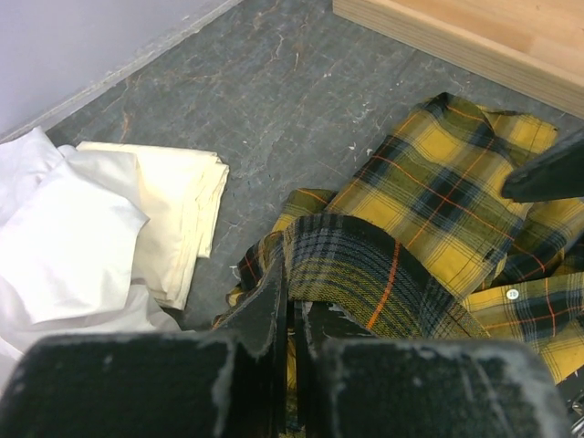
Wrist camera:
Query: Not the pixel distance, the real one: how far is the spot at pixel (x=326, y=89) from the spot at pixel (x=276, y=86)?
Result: 3.0 inches.
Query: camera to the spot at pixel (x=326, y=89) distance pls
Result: 21.4 inches.
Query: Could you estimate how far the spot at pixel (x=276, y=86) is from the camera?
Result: 21.8 inches.
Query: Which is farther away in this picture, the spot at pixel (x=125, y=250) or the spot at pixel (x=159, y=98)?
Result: The spot at pixel (x=159, y=98).
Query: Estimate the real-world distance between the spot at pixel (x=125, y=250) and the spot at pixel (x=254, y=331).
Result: 14.6 inches.
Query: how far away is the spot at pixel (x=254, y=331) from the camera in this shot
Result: 3.0 inches.
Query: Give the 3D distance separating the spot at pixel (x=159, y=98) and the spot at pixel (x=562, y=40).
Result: 24.4 inches.
